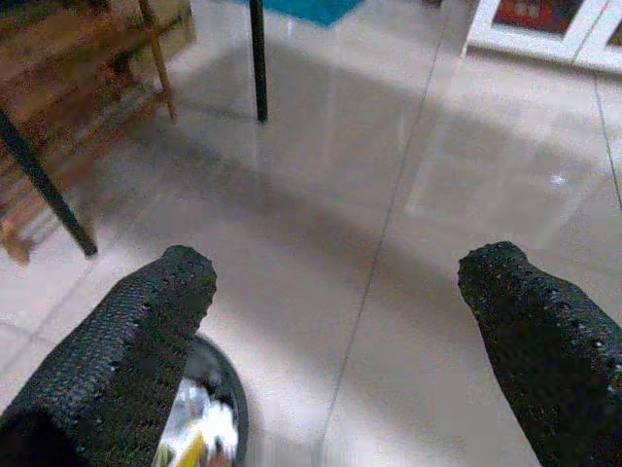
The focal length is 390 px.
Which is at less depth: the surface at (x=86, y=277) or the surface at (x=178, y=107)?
the surface at (x=86, y=277)

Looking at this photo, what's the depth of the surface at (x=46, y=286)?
roughly 78.9 cm

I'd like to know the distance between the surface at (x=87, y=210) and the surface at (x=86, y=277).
roughly 18.3 cm

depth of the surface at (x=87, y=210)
roughly 90.4 cm

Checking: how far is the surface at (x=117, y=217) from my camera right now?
roughly 89.7 cm

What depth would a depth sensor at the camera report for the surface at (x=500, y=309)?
roughly 8.4 cm

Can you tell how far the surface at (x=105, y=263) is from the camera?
roughly 82.7 cm

